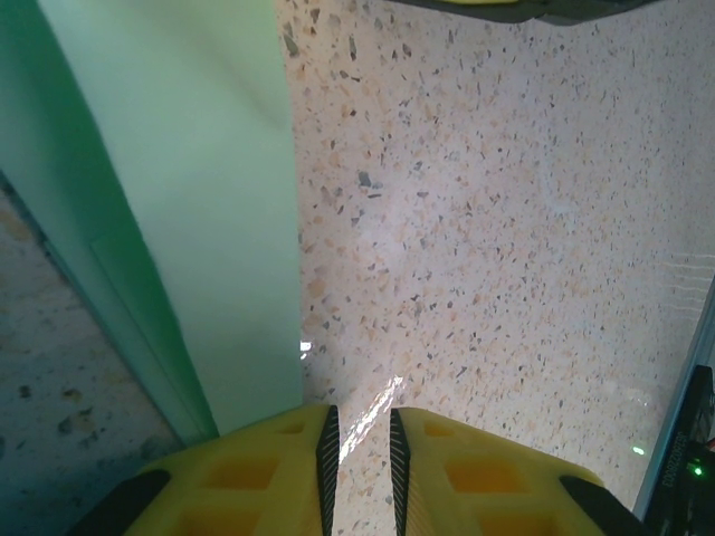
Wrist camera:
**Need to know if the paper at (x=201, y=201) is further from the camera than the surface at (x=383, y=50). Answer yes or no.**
No

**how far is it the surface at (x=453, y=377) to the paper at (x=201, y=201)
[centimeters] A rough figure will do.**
9cm

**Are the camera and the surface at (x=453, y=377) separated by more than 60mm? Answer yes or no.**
Yes

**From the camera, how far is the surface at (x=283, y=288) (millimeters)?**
86mm

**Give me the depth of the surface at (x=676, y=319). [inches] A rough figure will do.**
12in

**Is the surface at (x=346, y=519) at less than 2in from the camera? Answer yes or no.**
No

